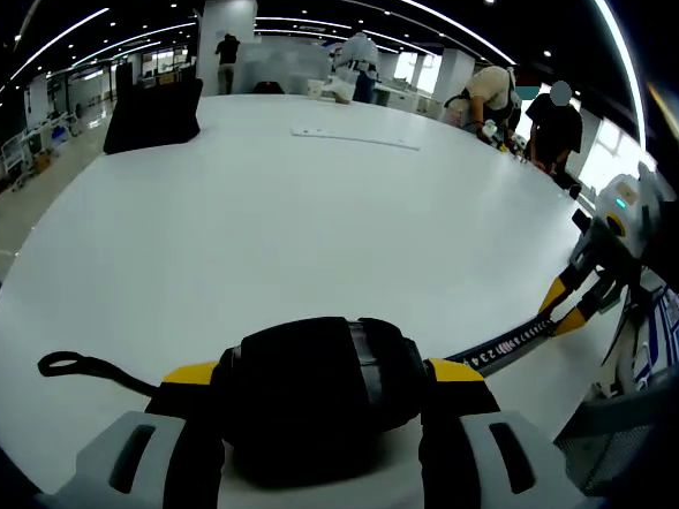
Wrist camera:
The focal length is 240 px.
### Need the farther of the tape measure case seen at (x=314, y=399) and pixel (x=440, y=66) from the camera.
pixel (x=440, y=66)

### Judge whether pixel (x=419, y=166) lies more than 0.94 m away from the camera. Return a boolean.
false

